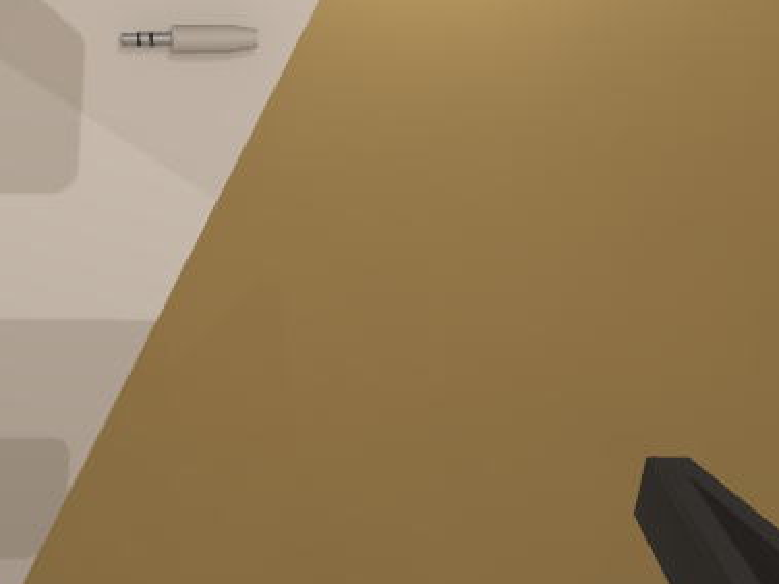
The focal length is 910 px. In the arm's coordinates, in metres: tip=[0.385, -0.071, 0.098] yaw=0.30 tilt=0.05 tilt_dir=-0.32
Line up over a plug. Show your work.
Plug: at (197, 38)
Spot straight below the gripper: (273, 82)
Error right in the picture ≈ -0.021 m
Error up in the picture ≈ 0.014 m
Picture right, in the arm's axes = (cos(yaw), sin(yaw)) = (cos(0.30), sin(0.30)) = (0.955, 0.296)
Picture up, in the arm's axes = (-sin(yaw), cos(yaw)) = (-0.296, 0.955)
Move = error right × picture right + error up × picture up = -0.021 × (0.955, 0.296) + 0.014 × (-0.296, 0.955) = (-0.024, 0.007) m
Goal = tip + move = (0.385, -0.071) + (-0.024, 0.007) = (0.361, -0.064) m
Distance to move = √((-0.024)² + 0.007²) = 0.025 m
Lined up to begin with (within 0.02 m)? 0.025 ≥ 0.02, so no
